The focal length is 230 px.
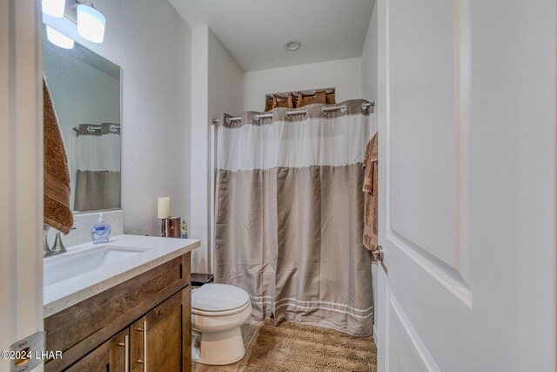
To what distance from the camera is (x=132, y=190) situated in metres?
1.44

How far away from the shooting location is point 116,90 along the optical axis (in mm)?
1332

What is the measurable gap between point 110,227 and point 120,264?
0.61 m

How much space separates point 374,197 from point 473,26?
45.5 inches

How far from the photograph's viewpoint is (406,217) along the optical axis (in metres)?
0.64

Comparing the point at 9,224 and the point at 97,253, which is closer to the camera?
the point at 9,224

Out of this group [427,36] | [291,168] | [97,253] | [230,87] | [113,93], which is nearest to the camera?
[427,36]

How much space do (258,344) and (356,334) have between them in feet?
2.46

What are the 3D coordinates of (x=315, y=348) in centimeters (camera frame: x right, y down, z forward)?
(26, 115, 160)

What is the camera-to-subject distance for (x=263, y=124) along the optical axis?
2.06 meters

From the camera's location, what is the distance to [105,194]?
4.18 ft

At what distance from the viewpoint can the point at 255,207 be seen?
2035 mm

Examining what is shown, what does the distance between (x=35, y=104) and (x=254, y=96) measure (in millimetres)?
2538

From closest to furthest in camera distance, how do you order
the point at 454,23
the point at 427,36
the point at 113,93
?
1. the point at 454,23
2. the point at 427,36
3. the point at 113,93

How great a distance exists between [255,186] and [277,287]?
90cm

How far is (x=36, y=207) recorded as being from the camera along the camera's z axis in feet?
1.20

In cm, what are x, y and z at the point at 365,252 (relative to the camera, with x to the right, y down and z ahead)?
(67, 51, 176)

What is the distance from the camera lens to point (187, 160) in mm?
1998

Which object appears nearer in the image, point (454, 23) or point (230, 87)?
point (454, 23)

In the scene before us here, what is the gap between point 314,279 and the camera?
6.24 feet

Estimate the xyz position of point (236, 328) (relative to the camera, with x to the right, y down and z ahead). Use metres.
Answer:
(-0.27, 0.92, 1.46)

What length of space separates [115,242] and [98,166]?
427 mm

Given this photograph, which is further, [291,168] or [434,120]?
[291,168]
